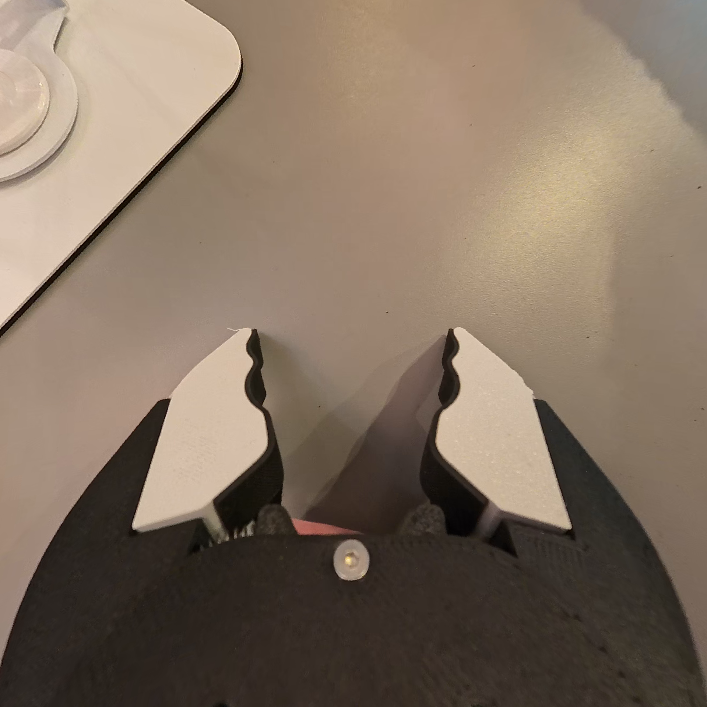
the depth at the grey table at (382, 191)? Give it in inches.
6.1 in
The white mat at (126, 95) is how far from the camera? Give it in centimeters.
15.8 cm
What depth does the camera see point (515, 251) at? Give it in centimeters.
14.9 cm
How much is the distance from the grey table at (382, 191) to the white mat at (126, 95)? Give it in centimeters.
14.6 cm
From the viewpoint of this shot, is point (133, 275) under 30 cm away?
yes
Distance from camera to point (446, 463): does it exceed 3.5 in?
no
